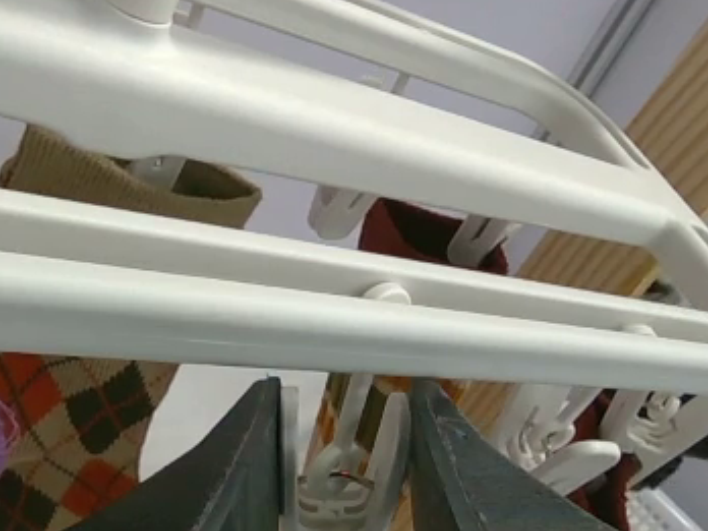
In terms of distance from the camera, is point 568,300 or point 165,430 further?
point 165,430

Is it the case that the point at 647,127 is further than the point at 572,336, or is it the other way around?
the point at 647,127

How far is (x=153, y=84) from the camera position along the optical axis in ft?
0.42

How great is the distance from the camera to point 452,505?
0.09 meters

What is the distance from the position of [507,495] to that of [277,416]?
52 mm

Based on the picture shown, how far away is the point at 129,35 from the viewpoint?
129mm

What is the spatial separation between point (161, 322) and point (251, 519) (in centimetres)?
2.7

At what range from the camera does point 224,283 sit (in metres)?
0.10

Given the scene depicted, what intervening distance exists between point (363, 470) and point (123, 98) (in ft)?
0.26

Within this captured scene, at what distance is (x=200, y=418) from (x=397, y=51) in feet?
1.79

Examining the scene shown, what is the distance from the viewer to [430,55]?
21.9 centimetres

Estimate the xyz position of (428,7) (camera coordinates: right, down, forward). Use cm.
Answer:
(6.4, -22.2, 69.9)

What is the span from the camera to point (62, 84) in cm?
12.3

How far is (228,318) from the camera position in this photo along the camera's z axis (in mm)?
100

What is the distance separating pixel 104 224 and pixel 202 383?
656 mm

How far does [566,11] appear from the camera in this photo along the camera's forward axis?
0.83 meters

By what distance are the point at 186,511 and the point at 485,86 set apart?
17.7 centimetres

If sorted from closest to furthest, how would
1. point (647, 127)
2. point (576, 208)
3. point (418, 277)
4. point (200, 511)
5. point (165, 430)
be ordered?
point (200, 511)
point (418, 277)
point (576, 208)
point (647, 127)
point (165, 430)

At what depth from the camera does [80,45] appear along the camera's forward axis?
0.405 feet

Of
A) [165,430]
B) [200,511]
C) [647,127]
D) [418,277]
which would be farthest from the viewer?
[165,430]

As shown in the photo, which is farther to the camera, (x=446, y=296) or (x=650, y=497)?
(x=650, y=497)

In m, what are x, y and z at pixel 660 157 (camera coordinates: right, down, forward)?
(0.118, -0.041, 0.310)

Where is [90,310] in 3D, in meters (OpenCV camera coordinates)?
(-0.030, 0.005, 0.092)
